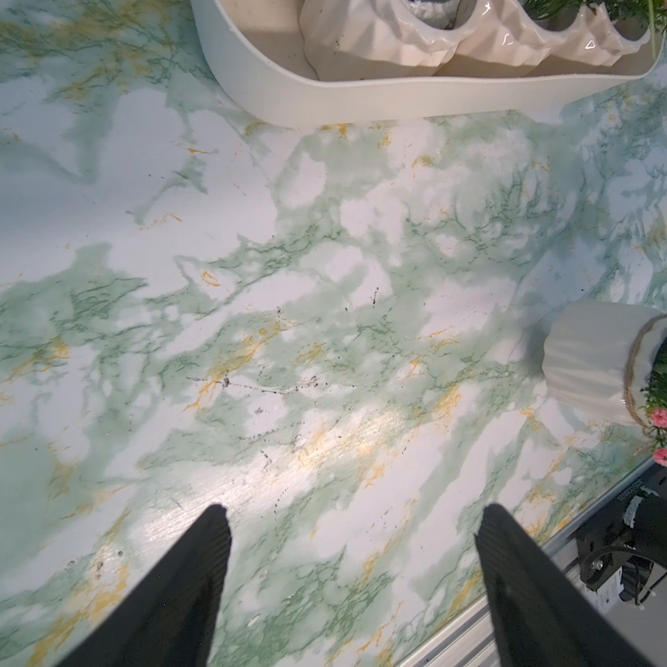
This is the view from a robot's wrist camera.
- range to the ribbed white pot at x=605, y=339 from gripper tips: 29.6 centimeters
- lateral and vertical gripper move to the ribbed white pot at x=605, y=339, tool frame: 21.0 centimeters to the right, then 6.5 centimeters down
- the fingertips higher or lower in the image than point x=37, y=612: higher
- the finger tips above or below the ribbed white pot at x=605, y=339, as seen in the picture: below
